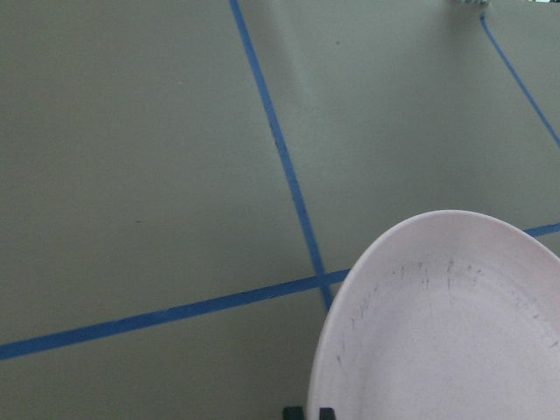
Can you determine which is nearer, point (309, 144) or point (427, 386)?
point (427, 386)

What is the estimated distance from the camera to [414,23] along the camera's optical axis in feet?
1.862

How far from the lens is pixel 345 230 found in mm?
383

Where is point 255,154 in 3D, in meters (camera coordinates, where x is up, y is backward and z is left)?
(0.056, -0.392, 0.024)

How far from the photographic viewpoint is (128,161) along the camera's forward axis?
0.351m

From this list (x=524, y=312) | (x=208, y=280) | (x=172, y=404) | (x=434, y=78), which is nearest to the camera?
(x=524, y=312)

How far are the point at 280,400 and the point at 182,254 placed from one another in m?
0.135

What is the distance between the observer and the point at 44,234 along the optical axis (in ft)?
1.003

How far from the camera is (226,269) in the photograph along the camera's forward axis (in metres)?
0.334

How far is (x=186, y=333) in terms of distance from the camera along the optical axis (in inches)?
11.93

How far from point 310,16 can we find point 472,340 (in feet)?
1.401

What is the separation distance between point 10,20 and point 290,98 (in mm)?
278

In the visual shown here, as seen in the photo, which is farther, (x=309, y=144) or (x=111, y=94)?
(x=309, y=144)

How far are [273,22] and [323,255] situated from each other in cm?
29.5

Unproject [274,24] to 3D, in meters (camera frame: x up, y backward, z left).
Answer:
(0.222, -0.482, 0.007)

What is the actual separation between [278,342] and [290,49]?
32.8cm

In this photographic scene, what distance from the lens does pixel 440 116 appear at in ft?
1.624

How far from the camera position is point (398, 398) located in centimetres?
20.8

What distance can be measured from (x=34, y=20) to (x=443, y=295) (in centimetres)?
43.2

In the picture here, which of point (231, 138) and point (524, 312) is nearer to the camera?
point (524, 312)

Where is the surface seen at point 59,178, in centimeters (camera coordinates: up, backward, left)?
(2.7, -32.8, 17.8)

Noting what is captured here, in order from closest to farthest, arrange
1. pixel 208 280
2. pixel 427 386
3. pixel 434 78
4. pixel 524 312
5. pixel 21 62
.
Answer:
pixel 427 386 → pixel 524 312 → pixel 208 280 → pixel 21 62 → pixel 434 78

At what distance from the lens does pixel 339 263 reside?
14.42 inches
